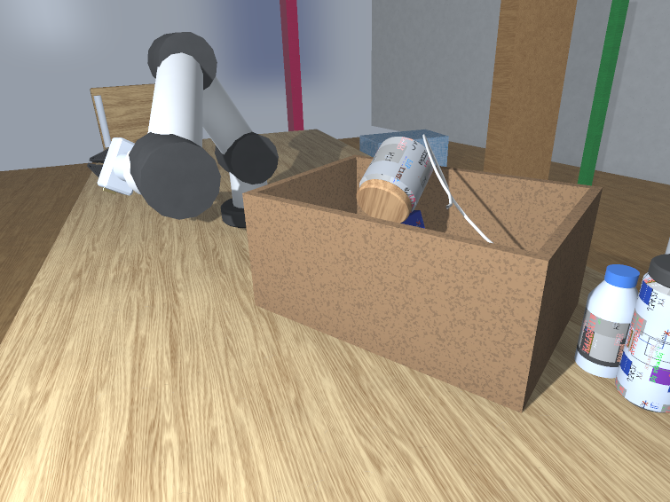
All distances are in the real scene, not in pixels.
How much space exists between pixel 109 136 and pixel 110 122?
0.184 feet

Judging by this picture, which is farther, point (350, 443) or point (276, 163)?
point (276, 163)

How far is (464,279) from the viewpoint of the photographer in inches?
17.94

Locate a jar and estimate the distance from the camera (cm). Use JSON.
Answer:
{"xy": [395, 179], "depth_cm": 59.7}

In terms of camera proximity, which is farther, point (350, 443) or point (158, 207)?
point (158, 207)

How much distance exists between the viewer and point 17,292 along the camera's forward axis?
211.2 cm

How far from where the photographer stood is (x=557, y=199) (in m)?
0.614

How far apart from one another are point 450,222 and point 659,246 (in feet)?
7.252

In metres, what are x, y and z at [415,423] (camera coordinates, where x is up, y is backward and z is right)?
(-0.171, -0.461, 0.080)

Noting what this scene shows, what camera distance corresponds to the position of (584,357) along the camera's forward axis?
20.61 inches

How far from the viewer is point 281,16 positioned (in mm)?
2239

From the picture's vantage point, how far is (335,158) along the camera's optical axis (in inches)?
60.15

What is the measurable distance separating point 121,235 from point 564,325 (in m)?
0.822

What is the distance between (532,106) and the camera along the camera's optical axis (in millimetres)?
2163

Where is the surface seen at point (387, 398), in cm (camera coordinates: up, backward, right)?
(-15.7, -49.4, 5.6)

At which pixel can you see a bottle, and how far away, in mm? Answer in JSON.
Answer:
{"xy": [607, 321], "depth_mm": 490}

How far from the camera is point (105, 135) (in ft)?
6.523

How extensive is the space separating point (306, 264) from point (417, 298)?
15.4cm

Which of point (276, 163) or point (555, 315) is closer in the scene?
point (555, 315)
